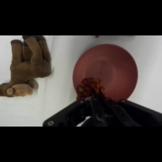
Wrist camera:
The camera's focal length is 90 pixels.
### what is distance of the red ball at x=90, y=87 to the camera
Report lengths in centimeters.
15.3 centimeters.

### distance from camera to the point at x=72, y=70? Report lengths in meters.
0.292 meters.

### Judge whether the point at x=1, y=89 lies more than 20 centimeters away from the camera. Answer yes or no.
Yes.

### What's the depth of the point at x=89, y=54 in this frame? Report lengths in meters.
0.246 meters.

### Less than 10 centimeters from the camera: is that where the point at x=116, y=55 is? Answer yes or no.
No.

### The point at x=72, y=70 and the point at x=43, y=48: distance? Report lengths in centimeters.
10.6 centimeters.

